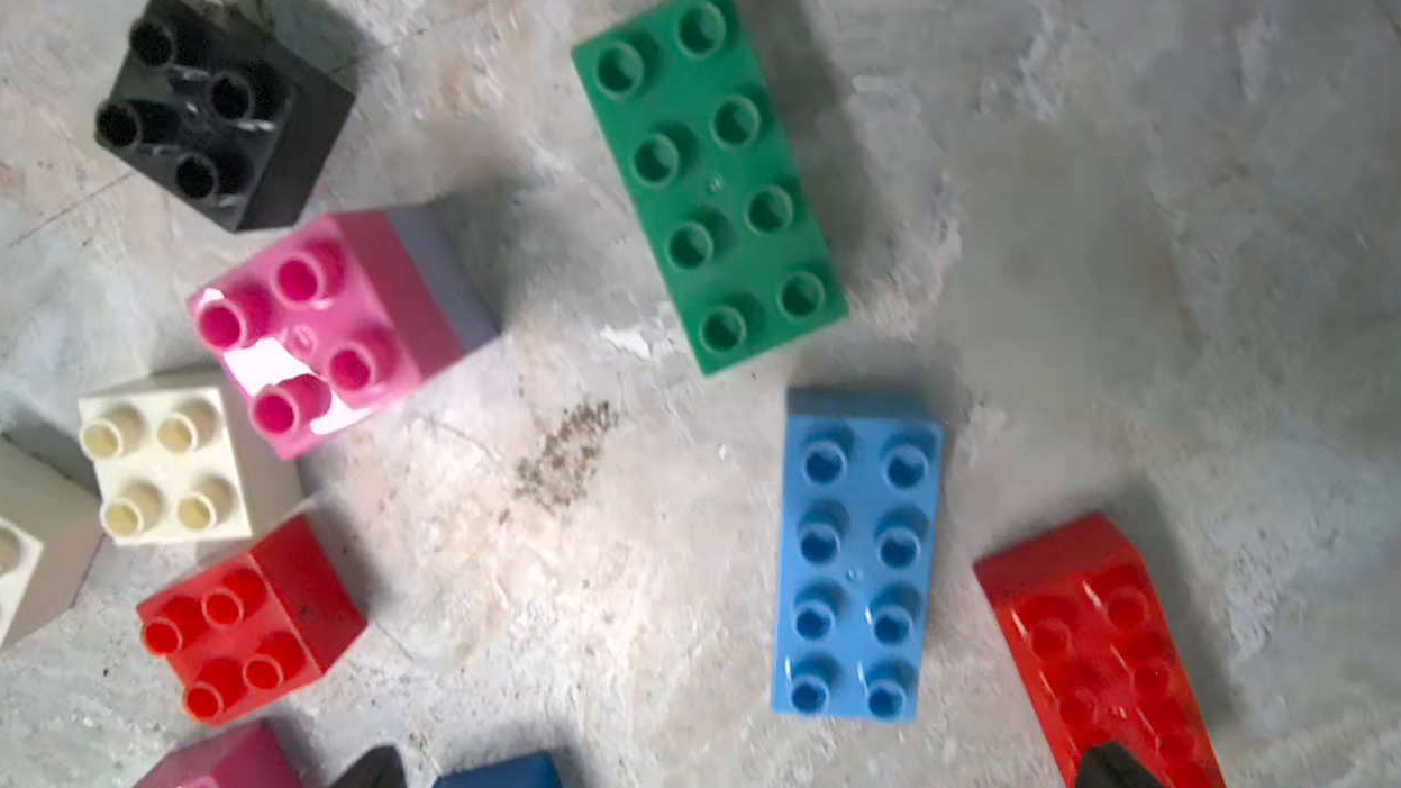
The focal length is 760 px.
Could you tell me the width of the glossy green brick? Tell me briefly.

About 31 mm across.

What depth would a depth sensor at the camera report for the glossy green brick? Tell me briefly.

Its depth is about 138 mm.

